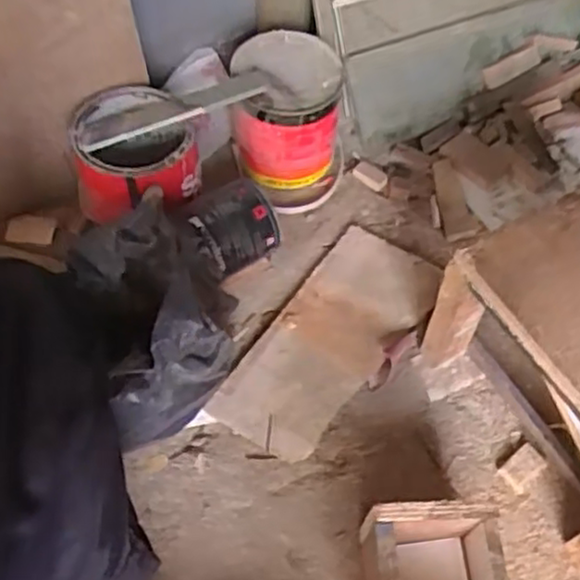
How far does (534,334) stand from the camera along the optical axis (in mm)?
686

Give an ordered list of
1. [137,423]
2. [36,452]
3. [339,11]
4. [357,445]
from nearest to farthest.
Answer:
[36,452] → [137,423] → [357,445] → [339,11]

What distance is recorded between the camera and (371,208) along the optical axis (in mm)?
1044

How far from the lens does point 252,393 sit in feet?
2.825

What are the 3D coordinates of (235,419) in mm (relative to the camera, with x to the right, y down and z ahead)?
(-63, 152, 843)

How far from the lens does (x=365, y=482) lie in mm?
818

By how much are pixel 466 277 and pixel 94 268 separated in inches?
15.85

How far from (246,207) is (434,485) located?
0.410m

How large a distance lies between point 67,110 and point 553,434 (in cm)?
72.0

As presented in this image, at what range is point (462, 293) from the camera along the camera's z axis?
2.490ft

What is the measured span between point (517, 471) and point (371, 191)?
453 millimetres

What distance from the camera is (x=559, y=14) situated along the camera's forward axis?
1.144m

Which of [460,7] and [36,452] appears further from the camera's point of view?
[460,7]

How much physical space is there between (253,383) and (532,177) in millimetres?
550

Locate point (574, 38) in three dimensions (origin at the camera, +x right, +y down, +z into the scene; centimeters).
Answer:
(46.1, -40.7, 114.6)

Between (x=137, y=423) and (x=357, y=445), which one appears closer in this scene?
(x=137, y=423)

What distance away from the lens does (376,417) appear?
0.864m

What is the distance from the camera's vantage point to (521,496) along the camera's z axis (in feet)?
2.653

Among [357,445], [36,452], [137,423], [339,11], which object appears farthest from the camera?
[339,11]

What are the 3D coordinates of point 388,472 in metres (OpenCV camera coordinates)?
(0.115, 0.212, 0.825)

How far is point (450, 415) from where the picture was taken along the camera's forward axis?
866mm

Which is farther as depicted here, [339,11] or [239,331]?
[339,11]

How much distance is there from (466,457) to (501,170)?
47.5 centimetres
